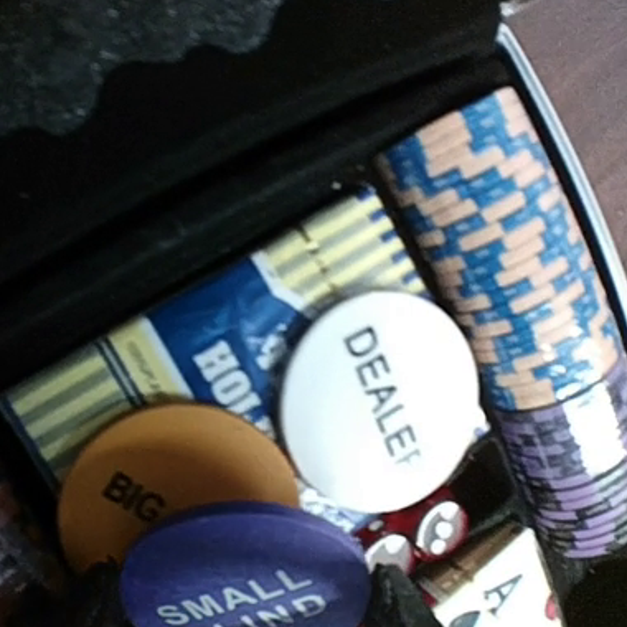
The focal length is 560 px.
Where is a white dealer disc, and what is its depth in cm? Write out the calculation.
Location: (380, 413)
Endpoints: (320, 491), (440, 311)
Size in the image = √((440 − 320)² + (491 − 311)²) = 216 px
True size ≈ 4.7 cm
Depth = focal length × true size ÷ size in the image = 560 × 4.7 ÷ 216 = 12.2 cm
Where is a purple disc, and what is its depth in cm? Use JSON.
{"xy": [245, 586], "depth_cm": 8.7}
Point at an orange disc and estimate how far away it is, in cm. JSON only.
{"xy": [179, 456], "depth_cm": 10.2}
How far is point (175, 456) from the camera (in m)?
0.102
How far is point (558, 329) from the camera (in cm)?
10.8
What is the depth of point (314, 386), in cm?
11.1
